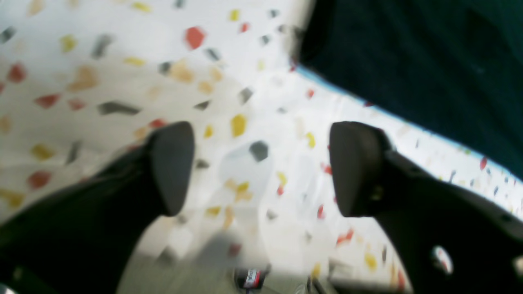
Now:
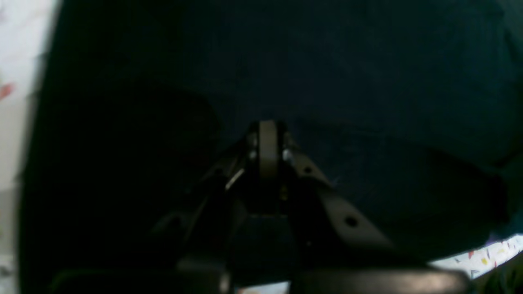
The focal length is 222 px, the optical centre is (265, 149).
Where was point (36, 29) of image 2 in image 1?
out of view
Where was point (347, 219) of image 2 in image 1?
on the gripper
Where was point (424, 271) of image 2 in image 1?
on the gripper
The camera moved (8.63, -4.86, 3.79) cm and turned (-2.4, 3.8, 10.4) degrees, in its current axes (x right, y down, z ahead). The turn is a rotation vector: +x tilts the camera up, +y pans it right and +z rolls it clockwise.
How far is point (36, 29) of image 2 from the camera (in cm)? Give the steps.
In image 1: out of view, so can't triangulate
Depth ≈ 10.6 cm
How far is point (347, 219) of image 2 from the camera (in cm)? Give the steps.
In image 1: it moves with the camera, so can't triangulate
Depth ≈ 6.5 cm
